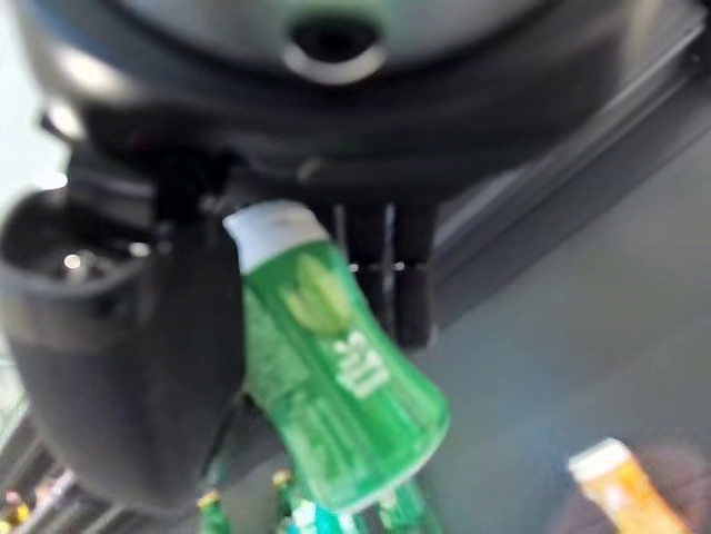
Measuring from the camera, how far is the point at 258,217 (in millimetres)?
85

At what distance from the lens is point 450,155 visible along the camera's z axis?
0.059m

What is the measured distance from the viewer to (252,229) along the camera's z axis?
0.275 feet

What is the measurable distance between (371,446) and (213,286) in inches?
2.01

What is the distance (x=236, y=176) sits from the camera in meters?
0.069

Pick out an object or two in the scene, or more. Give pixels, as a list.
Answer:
- green bottle [334,372]

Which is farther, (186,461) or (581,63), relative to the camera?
(186,461)

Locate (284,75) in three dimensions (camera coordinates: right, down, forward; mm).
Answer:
(-10, -30, 50)

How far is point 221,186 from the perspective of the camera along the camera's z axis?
0.218 ft

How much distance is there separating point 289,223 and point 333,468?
6.1 cm

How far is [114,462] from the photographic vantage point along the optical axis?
6.3 centimetres

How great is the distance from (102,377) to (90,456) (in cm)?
1.9

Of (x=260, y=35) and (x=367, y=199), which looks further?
(x=367, y=199)

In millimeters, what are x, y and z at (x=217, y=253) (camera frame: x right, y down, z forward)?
(-27, -5, 66)

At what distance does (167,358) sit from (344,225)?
6.4cm

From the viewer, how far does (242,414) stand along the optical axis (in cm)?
8.6

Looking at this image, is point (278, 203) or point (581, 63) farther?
point (278, 203)

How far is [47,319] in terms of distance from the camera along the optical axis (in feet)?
0.167
